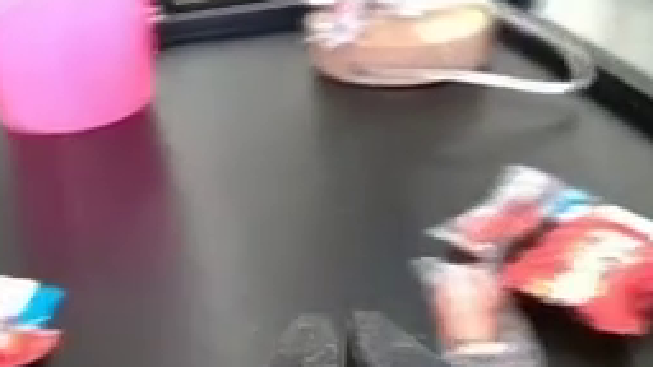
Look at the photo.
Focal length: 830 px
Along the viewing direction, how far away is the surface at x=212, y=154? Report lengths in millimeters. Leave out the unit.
529
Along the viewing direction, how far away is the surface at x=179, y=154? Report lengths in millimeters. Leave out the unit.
531
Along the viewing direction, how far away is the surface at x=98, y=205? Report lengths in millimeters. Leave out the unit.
473
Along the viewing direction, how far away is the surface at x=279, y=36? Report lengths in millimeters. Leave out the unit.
729
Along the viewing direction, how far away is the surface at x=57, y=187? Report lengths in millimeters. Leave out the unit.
494
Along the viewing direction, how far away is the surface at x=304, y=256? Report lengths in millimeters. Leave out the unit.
417
